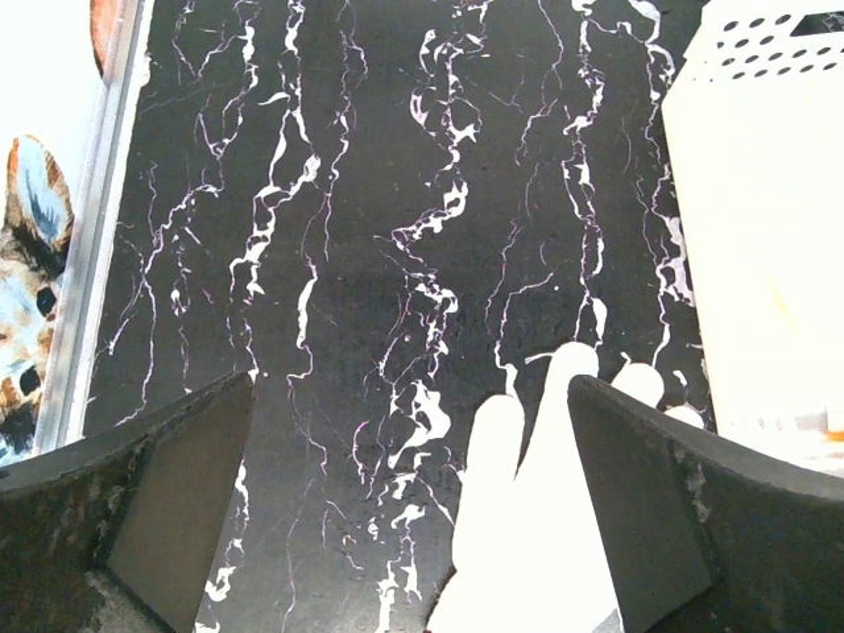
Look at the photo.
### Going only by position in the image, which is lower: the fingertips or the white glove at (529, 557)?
The white glove at (529, 557) is lower in the image.

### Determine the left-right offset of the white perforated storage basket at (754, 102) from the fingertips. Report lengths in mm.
Roughly 229 mm right for the white perforated storage basket at (754, 102).

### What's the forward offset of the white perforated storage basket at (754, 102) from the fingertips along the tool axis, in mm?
Approx. 254 mm.

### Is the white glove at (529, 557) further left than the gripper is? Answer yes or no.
no

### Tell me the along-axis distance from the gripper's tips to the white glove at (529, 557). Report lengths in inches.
Around 0.4 in forward.

